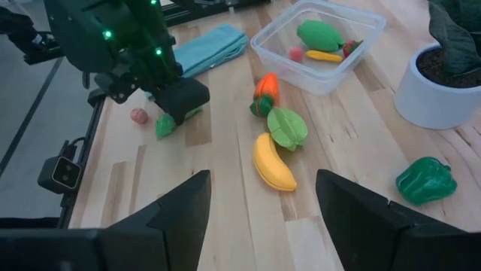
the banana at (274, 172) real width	3.5 centimetres.
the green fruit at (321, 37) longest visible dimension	8.6 centimetres.
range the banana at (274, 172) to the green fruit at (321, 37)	27.4 centimetres.
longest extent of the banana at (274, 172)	8.1 centimetres.
